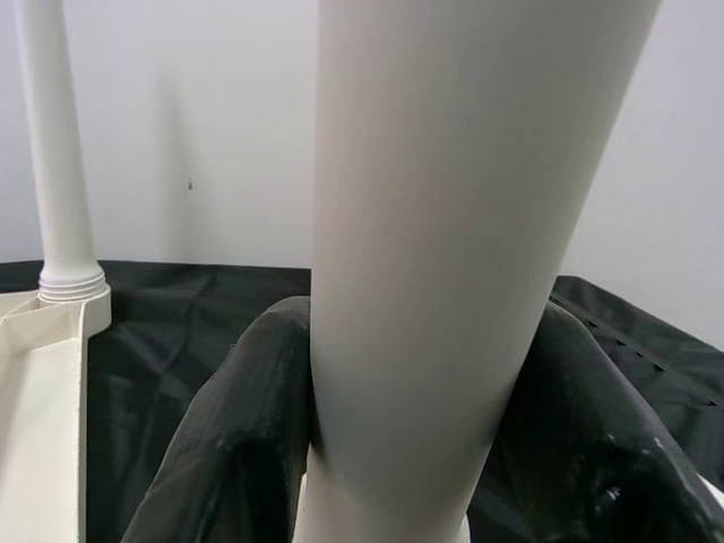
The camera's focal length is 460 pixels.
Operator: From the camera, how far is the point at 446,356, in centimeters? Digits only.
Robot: 6.1
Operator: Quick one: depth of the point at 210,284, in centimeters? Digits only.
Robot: 55.1
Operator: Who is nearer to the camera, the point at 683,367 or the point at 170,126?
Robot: point at 683,367
